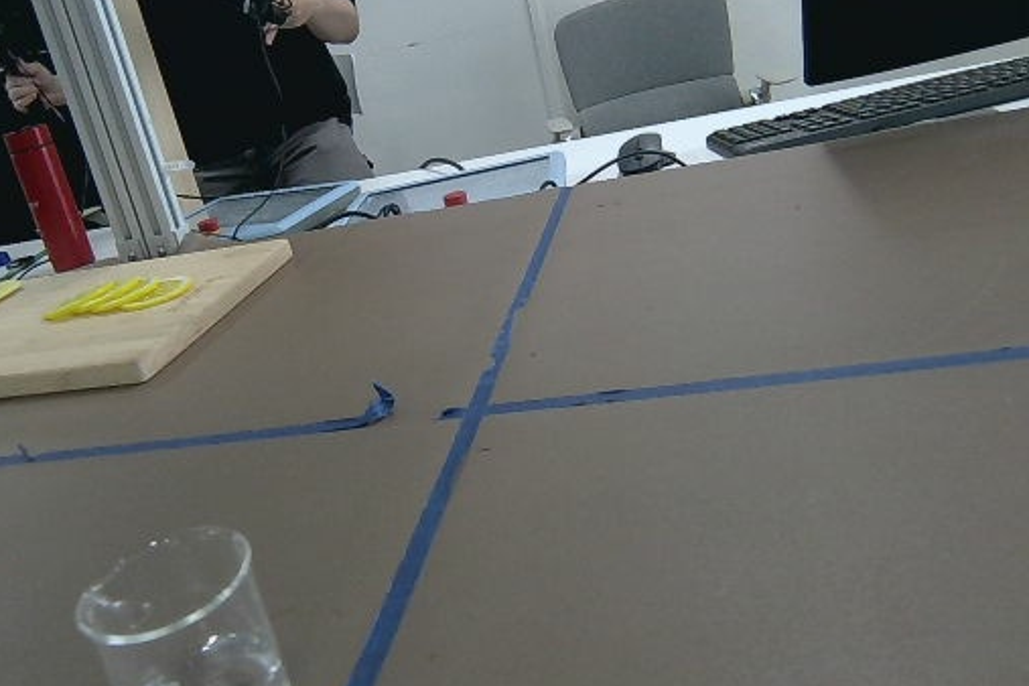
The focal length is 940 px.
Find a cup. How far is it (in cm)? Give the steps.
Location: (177, 628)
Endpoints: (113, 682), (273, 635)
Span in the image = sqrt((273 - 113)**2 + (682 - 635)**2) = 167 px
Real span ~ 4.5 cm
Depth = focal length * real span / span in the image = 940 * 4.5 / 167 = 25.3 cm
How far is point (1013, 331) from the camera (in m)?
0.410
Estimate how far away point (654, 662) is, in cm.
27.8
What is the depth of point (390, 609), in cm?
32.9
